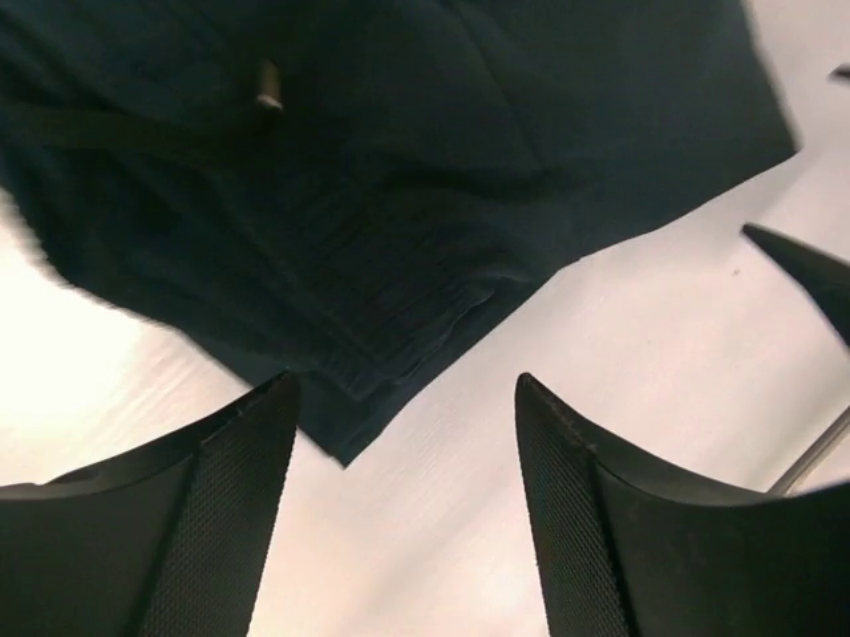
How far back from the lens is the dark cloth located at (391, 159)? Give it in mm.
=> 161 millimeters.
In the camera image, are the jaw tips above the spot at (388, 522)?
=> Yes.
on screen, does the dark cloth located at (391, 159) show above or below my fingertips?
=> In the image, the dark cloth located at (391, 159) is above the fingertips.
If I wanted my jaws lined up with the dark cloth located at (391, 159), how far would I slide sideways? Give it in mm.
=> Something like 5 millimeters to the left.
